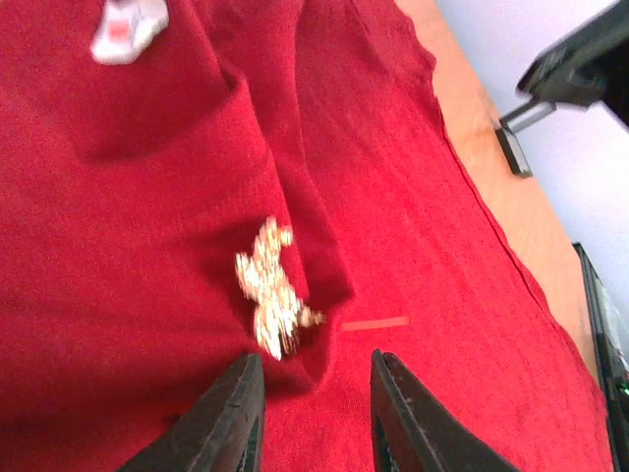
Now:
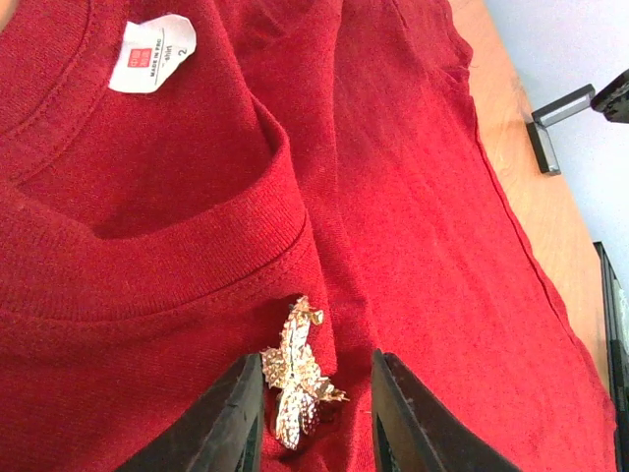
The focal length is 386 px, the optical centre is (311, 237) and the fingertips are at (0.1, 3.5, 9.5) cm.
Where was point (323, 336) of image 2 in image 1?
[294, 259]
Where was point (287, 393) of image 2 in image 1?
[264, 309]
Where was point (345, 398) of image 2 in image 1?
[322, 321]
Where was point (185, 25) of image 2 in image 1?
[158, 3]
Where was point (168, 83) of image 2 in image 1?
[144, 52]
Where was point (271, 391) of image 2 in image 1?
[248, 305]
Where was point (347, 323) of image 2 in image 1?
[318, 256]
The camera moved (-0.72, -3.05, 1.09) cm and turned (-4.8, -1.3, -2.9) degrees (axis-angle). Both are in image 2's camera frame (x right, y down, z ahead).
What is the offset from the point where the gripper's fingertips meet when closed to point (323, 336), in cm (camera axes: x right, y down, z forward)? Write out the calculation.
In image 1: (294, 259)
Lens distortion: small
With the camera's turn undone = (294, 259) rotated by (4.8, 1.3, 2.9) degrees = (303, 226)
Parallax in y = 226 − 336 = -110 px
Pixels from centre = 226 − 237 = -11 px
Depth = (focal length × move down − pixels from centre × move ahead) ÷ parallax = (386 × (-3.05) − (-11) × 1.09) ÷ (-110) = (-1177.3 − (-11.99)) ÷ (-110) = -1165.31 ÷ (-110) = 10.6 cm
Right of the camera = (x − centre x) × depth ÷ focal length = (323 − 311) × 10.6 ÷ 386 = 0.3 cm
Down from the camera = (y − centre y) × depth ÷ focal length = (336 − 237) × 10.6 ÷ 386 = 2.7 cm
Offset = (right, down, depth) − fingertips = (0.3, 2.7, 10.6) − (0.1, 3.5, 9.5) = (0.2, -0.8, 1.1) cm
If I closed now, would that point be between the fingertips? maybe
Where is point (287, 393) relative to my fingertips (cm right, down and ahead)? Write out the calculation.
In image 1: (264, 309)
Lens distortion: small
With the camera's turn undone = (264, 309) rotated by (4.8, 1.3, 2.9) degrees = (271, 274)
Parallax in y = 274 − 393 = -119 px
Pixels from centre = 274 − 237 = 37 px
Depth = (focal length × move down − pixels from centre × move ahead) ÷ parallax = (386 × (-3.05) − 37 × 1.09) ÷ (-119) = (-1177.3 − 40.33) ÷ (-119) = -1217.63 ÷ (-119) = 10.2 cm
Right of the camera = (x − centre x) × depth ÷ focal length = (287 − 311) × 10.2 ÷ 386 = -0.6 cm
Down from the camera = (y − centre y) × depth ÷ focal length = (393 − 237) × 10.2 ÷ 386 = 4.1 cm
Offset = (right, down, depth) − fingertips = (-0.6, 4.1, 10.2) − (0.1, 3.5, 9.5) = (-0.7, 0.6, 0.7) cm
If I closed now, would that point be between the fingertips? yes
